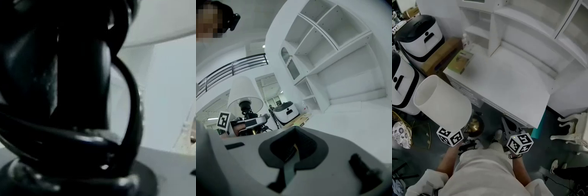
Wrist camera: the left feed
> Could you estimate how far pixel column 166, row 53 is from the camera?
114.1 cm
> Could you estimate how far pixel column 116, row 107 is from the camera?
99.4 cm
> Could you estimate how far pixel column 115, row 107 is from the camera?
101.1 cm
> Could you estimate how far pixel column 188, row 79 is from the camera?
131.8 cm
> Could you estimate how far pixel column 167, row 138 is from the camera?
131.8 cm
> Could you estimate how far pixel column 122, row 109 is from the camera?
93.2 cm
